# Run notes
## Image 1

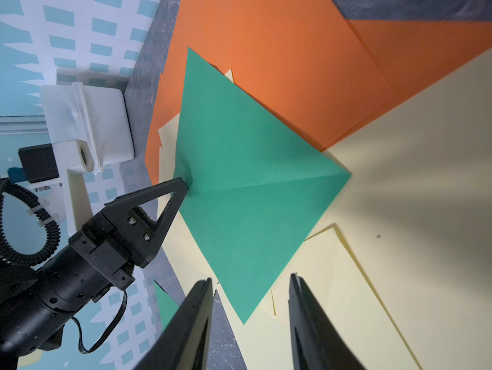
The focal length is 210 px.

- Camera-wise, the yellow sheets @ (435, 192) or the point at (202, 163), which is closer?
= yellow sheets @ (435, 192)
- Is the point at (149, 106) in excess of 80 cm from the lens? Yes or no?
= no
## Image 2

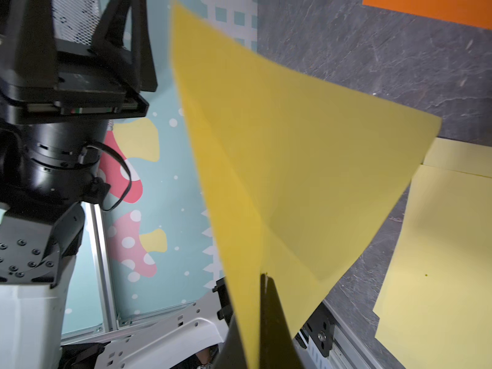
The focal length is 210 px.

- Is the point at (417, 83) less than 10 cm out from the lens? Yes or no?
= no
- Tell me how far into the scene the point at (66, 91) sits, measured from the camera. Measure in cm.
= 15
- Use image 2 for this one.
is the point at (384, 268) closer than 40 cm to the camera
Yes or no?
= yes
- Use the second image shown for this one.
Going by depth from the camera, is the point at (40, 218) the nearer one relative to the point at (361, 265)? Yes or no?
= yes
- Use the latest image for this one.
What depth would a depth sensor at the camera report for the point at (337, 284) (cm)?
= 30
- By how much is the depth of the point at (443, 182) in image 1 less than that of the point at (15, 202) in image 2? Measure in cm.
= 12
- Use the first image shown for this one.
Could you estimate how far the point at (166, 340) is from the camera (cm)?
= 7
